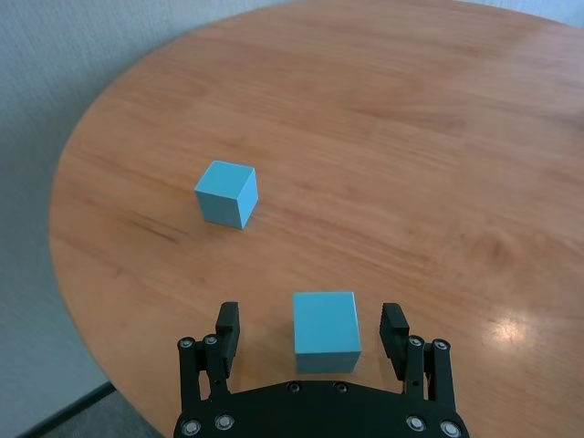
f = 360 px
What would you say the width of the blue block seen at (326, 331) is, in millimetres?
29
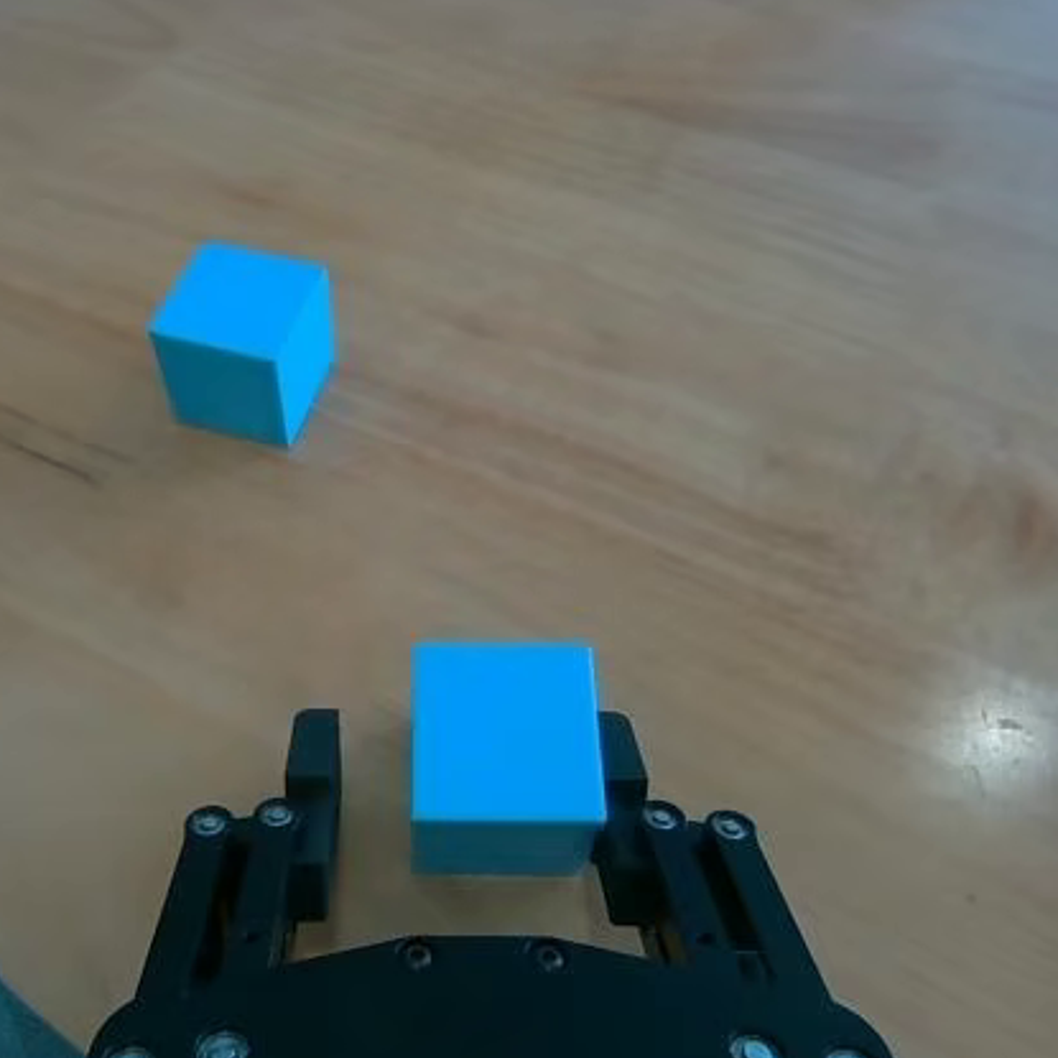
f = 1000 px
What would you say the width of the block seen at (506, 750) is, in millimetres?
29
